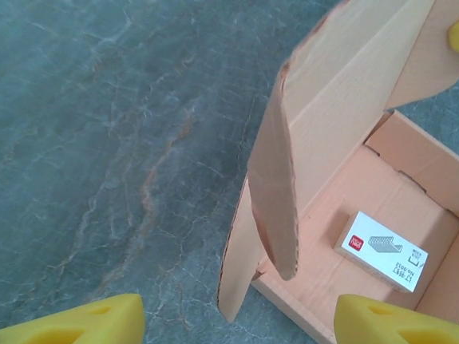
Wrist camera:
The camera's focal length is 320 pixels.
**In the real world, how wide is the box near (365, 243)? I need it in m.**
0.032 m

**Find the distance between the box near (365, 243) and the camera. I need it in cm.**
21.1 cm

